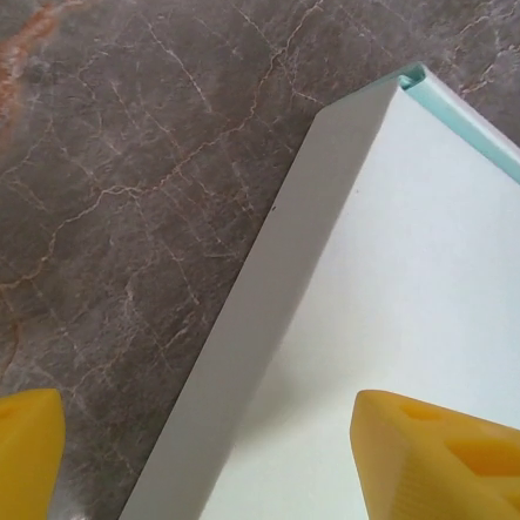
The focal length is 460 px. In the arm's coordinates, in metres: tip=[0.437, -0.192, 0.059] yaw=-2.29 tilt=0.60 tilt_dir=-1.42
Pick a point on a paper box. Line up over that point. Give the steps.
Paper box: pixel (417, 262)
Where the gripper would land: (148, 359)
Offset right in the picture ≈ 0.066 m
Offset up in the picture ≈ 0.028 m
Picture right, in the arm's axes = (cos(yaw), sin(yaw)) = (cos(-2.29), sin(-2.29)) = (-0.659, -0.752)
Picture up, in the arm's axes = (-sin(yaw), cos(yaw)) = (0.752, -0.659)
Move = offset right × picture right + offset up × picture up = 0.066 × (-0.659, -0.752) + 0.028 × (0.752, -0.659) = (-0.022, -0.068) m
New position = tip + move = (0.437, -0.192) + (-0.022, -0.068) = (0.415, -0.260) m
Length of the move = √((-0.022)² + (-0.068)²) = 0.071 m
Lined up before the move (within 0.02 m)? 0.071 ≥ 0.02, so no
